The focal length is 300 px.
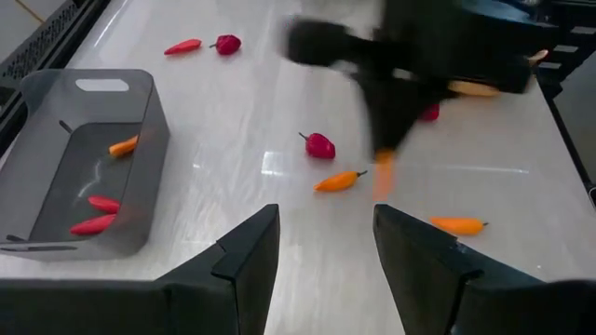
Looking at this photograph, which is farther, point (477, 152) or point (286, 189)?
point (477, 152)

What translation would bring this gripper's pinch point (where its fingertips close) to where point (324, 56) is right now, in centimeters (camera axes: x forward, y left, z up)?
(8.0, -0.5, 9.1)

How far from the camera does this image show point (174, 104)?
1.367 feet

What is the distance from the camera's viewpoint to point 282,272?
30.8 centimetres

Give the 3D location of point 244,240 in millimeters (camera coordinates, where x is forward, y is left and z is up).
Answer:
(77, 14, -18)

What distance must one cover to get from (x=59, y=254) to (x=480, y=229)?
1.410 ft

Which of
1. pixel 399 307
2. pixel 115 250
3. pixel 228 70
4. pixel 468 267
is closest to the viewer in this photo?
pixel 468 267

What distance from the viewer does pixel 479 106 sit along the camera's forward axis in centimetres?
43.6

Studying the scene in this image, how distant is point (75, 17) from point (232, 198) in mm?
422

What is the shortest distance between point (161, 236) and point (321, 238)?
0.172 m

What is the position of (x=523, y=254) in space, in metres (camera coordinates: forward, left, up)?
(0.327, -0.244, -0.092)

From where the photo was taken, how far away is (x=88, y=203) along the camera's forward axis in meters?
0.335

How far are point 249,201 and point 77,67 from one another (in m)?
0.348

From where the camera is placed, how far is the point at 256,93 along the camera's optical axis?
43.3cm

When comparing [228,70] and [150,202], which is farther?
[228,70]

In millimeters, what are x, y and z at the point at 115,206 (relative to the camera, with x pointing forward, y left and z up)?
(323, 200, -38)

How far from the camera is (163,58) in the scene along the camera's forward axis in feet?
1.520

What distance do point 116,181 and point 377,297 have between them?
31.7 cm

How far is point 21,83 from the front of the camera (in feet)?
1.040

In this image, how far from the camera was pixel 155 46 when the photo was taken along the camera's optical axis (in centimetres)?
47.6

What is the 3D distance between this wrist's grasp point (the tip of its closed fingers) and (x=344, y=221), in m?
0.235

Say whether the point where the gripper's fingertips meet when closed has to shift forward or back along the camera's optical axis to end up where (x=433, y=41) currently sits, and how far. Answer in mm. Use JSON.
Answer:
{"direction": "forward", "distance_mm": 65}

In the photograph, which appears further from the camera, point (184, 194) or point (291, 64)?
point (291, 64)

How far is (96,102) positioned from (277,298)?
317mm

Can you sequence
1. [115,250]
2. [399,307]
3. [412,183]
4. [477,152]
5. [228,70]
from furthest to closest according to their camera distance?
[228,70]
[477,152]
[412,183]
[115,250]
[399,307]

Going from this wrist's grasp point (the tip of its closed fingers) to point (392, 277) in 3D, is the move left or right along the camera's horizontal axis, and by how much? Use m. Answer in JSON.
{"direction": "right", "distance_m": 0.018}

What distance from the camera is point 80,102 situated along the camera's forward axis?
0.363 meters
